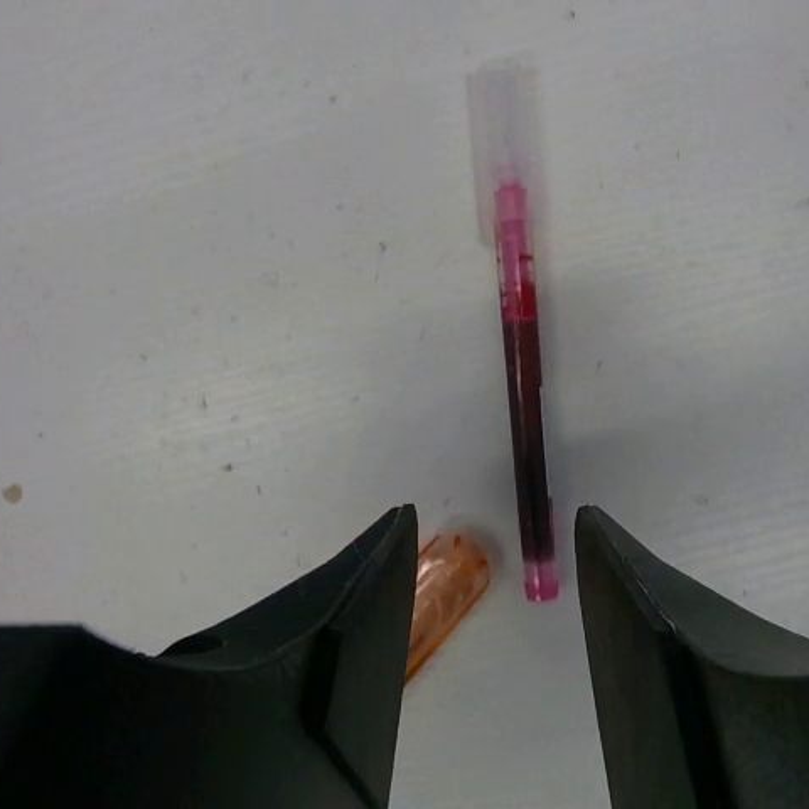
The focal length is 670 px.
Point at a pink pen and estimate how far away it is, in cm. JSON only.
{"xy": [499, 88], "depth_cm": 17.4}
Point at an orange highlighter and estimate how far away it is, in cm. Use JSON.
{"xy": [455, 568], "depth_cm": 18.0}
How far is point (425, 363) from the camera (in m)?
0.185
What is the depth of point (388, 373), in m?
0.186
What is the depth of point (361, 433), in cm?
18.9
